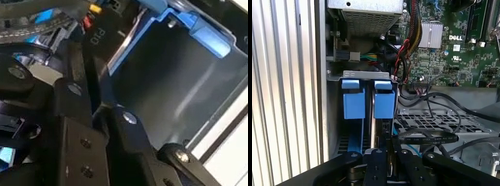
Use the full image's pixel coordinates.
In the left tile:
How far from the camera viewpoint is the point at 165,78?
230 mm

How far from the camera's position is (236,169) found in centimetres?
37.2

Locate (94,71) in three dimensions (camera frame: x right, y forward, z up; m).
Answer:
(-0.012, 0.149, 0.008)

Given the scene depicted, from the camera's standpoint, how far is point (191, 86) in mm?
200

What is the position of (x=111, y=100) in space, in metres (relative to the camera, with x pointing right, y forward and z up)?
(-0.005, 0.137, -0.003)

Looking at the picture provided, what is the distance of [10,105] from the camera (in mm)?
102

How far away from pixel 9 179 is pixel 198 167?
6.2 cm

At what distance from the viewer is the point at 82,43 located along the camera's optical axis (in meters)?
0.157

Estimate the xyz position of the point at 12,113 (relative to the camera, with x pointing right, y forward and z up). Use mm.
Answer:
(-31, 103, -6)

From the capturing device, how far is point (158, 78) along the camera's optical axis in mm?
239

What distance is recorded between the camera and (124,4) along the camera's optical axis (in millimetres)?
153

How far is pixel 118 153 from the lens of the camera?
0.111 m

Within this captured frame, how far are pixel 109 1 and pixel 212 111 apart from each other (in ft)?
0.210

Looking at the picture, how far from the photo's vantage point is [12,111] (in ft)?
0.337

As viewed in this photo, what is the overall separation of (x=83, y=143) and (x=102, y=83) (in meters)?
0.050

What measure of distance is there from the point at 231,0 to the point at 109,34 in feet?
0.156
